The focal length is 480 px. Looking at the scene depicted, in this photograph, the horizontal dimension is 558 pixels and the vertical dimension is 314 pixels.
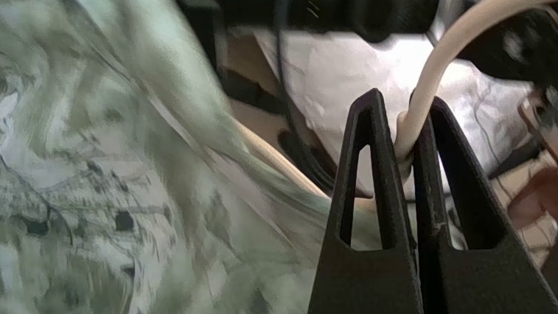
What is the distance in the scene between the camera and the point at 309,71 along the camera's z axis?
1.320m

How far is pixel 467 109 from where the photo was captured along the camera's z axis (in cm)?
134.2

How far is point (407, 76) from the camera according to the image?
122.2 centimetres

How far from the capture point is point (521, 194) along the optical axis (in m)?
1.503
